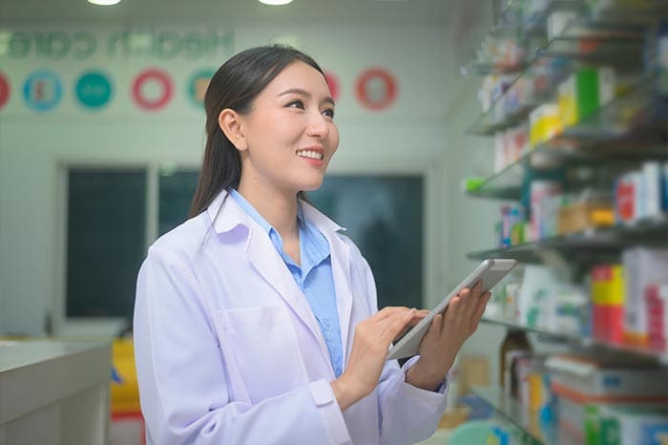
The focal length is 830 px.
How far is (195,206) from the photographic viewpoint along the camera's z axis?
187 centimetres

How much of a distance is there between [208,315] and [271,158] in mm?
350

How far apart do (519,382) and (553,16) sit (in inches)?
35.6

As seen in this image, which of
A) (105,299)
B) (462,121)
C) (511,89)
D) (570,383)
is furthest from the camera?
(105,299)

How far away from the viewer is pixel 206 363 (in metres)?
1.55

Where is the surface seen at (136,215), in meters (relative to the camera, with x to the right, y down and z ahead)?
(-1.67, -0.06, 7.03)

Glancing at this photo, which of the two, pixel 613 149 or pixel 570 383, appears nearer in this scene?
pixel 613 149

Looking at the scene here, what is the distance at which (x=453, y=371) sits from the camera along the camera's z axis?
543cm

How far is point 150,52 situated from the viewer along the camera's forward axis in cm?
704

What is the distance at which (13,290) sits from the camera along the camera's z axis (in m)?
6.94

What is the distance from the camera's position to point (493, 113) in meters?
2.39

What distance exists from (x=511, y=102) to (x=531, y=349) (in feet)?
2.16

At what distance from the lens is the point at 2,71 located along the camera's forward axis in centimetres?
707

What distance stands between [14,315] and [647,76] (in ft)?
21.8

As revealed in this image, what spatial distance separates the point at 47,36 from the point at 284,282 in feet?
20.1

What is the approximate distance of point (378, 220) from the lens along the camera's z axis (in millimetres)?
7059

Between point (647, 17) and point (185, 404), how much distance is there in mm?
1005

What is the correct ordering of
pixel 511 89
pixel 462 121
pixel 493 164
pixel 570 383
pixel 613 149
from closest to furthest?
1. pixel 613 149
2. pixel 570 383
3. pixel 511 89
4. pixel 493 164
5. pixel 462 121

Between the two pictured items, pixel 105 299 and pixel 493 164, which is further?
pixel 105 299

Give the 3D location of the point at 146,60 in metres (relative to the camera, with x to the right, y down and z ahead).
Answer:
(-1.59, -1.37, 7.04)

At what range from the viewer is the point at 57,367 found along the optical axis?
2.27 m

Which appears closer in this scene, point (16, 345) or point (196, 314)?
point (196, 314)

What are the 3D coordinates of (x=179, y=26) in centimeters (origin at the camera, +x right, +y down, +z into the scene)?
(-131, -166, 705)
